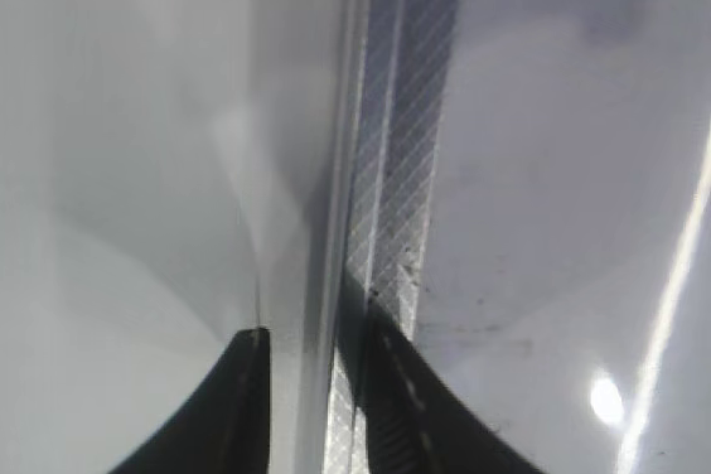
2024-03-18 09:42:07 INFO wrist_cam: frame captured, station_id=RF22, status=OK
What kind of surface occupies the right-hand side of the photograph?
It is a smooth, pale grey surface that reflects light.
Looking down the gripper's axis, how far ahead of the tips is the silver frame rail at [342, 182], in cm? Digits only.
1.3
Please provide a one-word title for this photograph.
Closeup
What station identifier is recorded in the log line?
Station identifier RF22
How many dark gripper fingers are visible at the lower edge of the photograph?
Two dark gripper fingers are visible.
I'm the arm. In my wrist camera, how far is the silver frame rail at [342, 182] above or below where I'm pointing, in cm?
3.9 up
